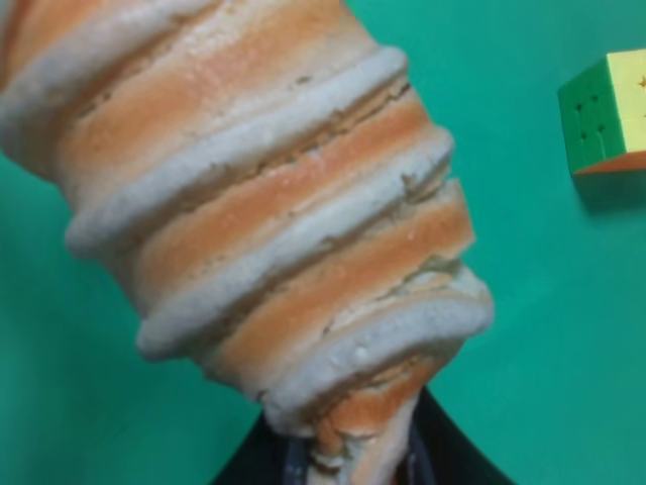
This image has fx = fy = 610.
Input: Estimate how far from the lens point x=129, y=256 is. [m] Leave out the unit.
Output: 0.091
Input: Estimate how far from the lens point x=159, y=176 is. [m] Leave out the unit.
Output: 0.084
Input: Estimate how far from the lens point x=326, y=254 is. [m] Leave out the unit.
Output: 0.088
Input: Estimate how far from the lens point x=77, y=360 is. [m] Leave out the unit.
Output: 0.325
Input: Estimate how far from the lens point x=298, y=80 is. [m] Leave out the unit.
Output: 0.089
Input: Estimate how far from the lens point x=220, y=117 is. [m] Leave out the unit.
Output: 0.086
